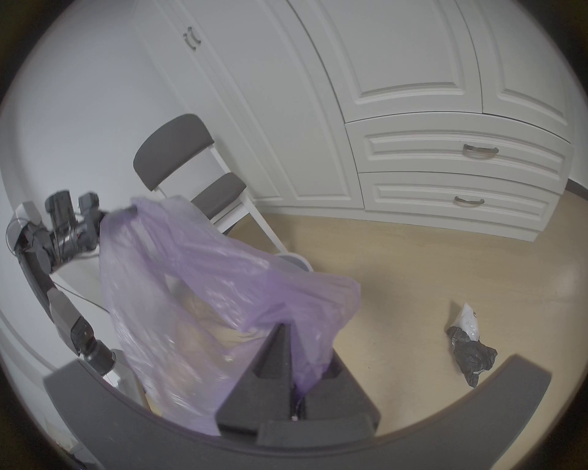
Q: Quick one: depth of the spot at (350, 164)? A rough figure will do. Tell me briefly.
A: Somewhere near 52 cm.
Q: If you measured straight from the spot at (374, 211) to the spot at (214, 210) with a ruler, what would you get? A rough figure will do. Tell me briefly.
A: 62 cm
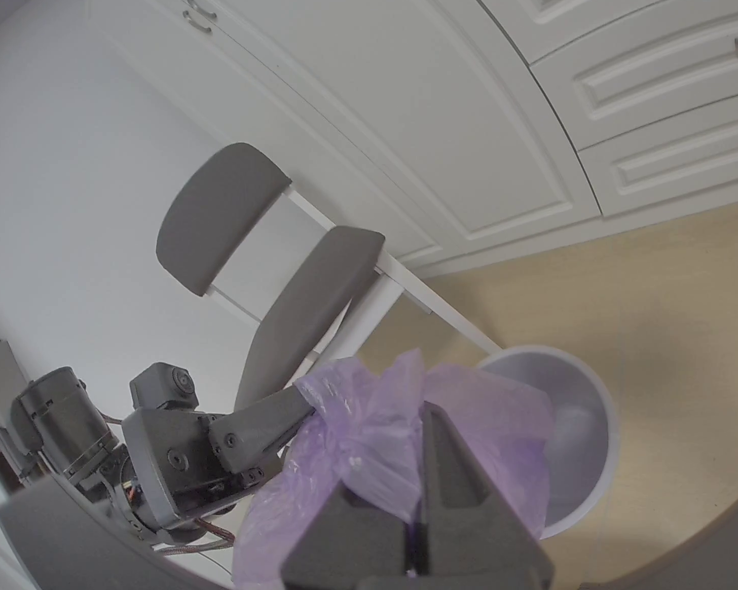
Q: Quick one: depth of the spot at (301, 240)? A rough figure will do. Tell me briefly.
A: Somewhere near 111 cm.
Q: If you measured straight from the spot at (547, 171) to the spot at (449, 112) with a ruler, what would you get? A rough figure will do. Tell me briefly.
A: 23 cm
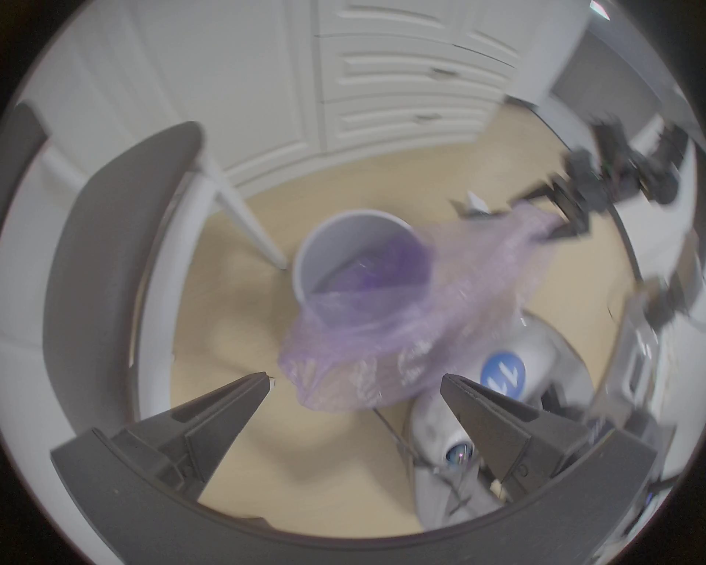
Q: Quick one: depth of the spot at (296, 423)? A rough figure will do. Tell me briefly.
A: Somewhere near 43 cm.
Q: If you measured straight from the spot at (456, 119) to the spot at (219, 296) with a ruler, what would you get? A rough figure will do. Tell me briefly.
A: 109 cm
